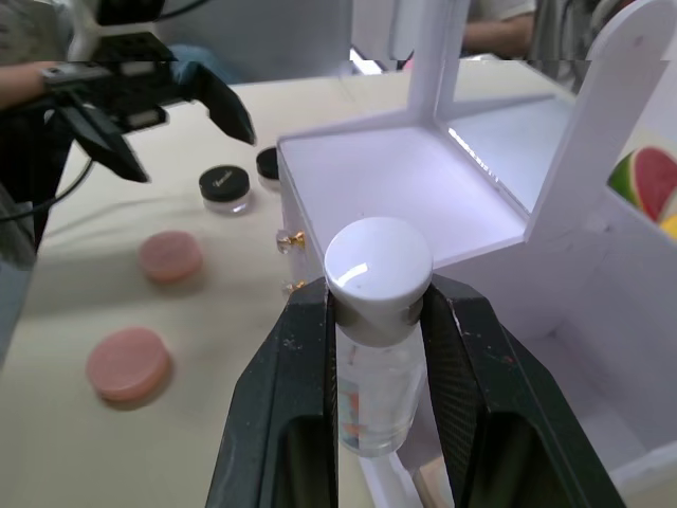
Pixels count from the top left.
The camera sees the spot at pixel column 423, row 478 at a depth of 207 millimetres.
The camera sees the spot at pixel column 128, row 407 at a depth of 302 millimetres.
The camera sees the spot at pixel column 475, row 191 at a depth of 292 millimetres.
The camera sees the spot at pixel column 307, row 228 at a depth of 264 millimetres.
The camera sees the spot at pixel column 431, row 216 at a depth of 273 millimetres.
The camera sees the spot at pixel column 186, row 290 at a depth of 381 millimetres.
